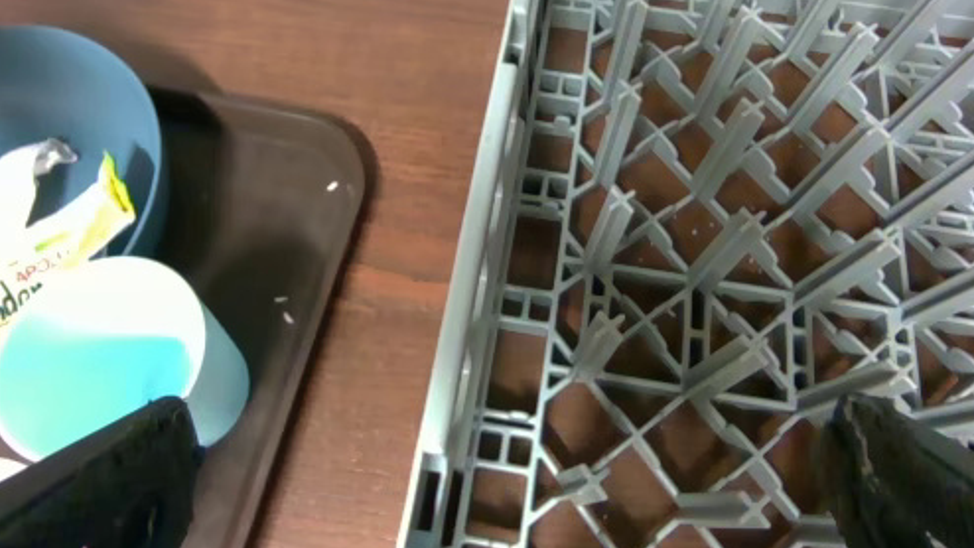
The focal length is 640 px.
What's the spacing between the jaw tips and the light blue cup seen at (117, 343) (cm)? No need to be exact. about 24 cm
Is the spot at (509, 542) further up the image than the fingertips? no
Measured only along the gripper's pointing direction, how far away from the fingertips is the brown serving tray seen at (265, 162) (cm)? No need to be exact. about 27 cm
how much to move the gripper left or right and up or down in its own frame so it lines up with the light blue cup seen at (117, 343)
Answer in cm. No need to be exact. 16 cm to the left; 9 cm down
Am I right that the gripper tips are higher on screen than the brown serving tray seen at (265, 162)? no
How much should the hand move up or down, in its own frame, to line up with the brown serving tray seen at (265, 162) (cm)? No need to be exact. 5 cm down
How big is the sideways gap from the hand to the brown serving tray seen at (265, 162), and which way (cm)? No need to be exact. 14 cm to the left
